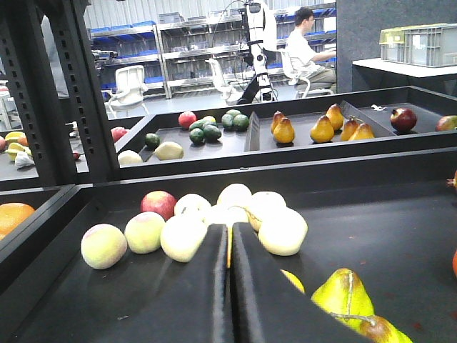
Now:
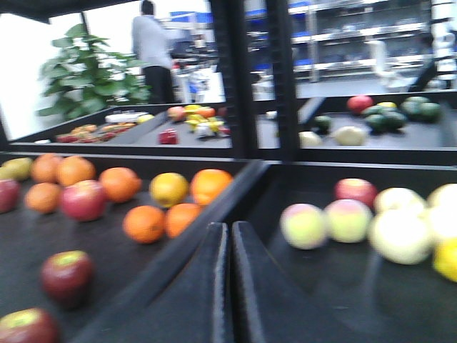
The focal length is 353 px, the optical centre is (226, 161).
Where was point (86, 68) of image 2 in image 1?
out of view
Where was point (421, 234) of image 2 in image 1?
[196, 233]
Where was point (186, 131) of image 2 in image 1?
[6, 162]
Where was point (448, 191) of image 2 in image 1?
[226, 191]
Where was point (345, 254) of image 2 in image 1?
[142, 264]
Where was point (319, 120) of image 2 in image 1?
[147, 137]
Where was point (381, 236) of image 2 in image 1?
[166, 242]
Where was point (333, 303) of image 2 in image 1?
[118, 315]
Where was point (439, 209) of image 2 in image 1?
[215, 208]
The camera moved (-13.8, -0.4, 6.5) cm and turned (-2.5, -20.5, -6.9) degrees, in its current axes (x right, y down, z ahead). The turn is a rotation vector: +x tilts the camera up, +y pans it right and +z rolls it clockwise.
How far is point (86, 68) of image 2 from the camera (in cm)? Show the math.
Same point in image 1: out of view, so can't triangulate
Depth ≈ 284.0 cm
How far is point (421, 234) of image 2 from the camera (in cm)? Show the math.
Same point in image 1: (196, 233)
Lens distortion: small
Corrected for the turn = (196, 233) rotated by (2.5, 20.5, 6.9) degrees = (316, 222)
Parallax in x = 316 - 421 = -105 px
Pixels from centre = 316 - 226 = 90 px
Depth = (focal length · move right - pixels from centre · move ahead) / parallax = (353 · (-13.8) - 90 · 6.5) / (-105) = (-4871.4 - 585) / (-105) = -5456.4 / (-105) = 52.0 cm
